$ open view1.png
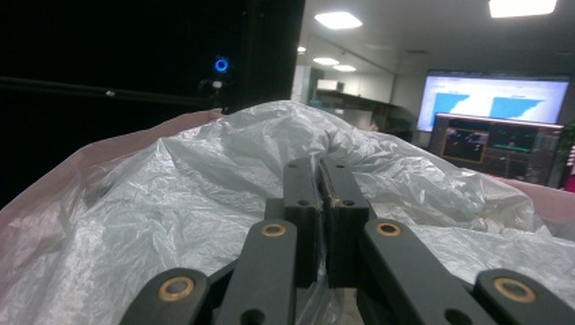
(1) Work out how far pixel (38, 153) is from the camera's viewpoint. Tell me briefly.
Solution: Roughly 102 centimeters.
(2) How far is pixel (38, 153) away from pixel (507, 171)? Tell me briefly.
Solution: Roughly 216 centimeters.
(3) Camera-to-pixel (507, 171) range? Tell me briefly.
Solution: Pixel (507, 171) sits about 160 centimeters away.
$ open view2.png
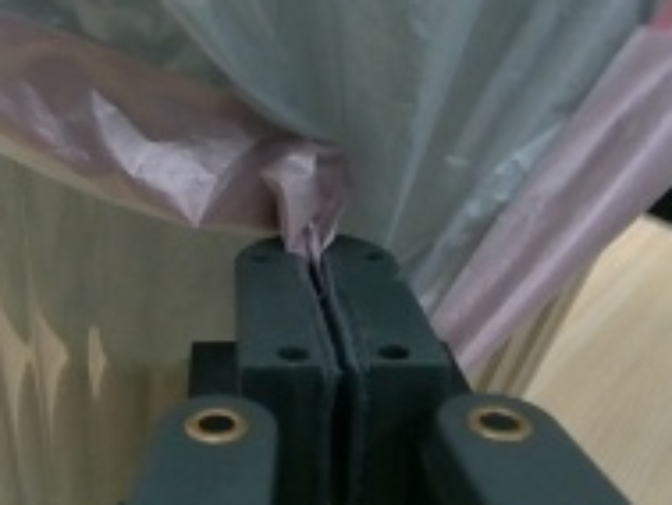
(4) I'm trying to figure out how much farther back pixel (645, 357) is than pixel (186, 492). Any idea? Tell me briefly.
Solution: by 36 centimeters
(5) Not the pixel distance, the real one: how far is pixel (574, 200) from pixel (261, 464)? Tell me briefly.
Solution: Around 7 centimeters, point to point.
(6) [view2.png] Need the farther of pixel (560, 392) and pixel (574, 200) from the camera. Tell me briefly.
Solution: I'd go with pixel (560, 392).
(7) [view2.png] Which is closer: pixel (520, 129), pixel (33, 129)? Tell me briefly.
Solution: Closer: pixel (33, 129)
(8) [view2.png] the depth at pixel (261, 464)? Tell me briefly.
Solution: Roughly 6 centimeters.
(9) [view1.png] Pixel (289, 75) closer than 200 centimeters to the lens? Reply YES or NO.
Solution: YES
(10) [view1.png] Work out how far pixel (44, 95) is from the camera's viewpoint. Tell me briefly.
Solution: Estimated at 100 centimeters.
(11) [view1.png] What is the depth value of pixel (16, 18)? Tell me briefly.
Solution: Around 92 centimeters.
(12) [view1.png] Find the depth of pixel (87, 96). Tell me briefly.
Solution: 108 centimeters or so.
